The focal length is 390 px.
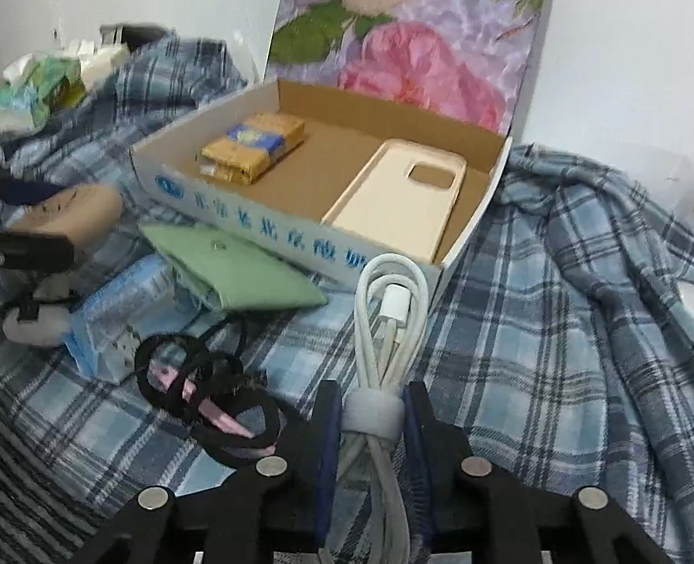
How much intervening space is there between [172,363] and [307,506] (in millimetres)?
135

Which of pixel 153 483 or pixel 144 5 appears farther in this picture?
pixel 144 5

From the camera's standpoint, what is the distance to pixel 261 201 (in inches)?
10.68

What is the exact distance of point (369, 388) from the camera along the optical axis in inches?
4.63

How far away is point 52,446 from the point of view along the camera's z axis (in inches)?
5.21

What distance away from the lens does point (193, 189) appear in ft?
0.750

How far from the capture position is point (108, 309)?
0.157 m

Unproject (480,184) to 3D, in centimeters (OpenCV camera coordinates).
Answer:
(10.7, -7.9, 29.6)

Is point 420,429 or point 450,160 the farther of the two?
point 450,160

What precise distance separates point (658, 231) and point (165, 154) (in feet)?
1.359

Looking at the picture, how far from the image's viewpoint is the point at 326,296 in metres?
0.212

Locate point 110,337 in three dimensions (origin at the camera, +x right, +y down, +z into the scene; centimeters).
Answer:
(-11.0, 2.5, 15.6)

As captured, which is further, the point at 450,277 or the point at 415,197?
the point at 415,197

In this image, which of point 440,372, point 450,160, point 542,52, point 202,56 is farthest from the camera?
point 202,56

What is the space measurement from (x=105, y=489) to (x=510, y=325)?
0.216 metres

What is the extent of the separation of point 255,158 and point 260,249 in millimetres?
94

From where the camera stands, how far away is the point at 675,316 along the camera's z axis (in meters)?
0.167

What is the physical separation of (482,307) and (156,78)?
44.9cm

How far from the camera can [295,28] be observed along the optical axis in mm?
385

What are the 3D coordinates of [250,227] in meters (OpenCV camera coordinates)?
(-0.057, -0.032, 0.224)

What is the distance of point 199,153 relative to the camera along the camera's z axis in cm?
28.9

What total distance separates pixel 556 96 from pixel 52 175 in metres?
0.555

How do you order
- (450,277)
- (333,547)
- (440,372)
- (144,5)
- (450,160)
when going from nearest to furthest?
(333,547) < (440,372) < (450,277) < (450,160) < (144,5)
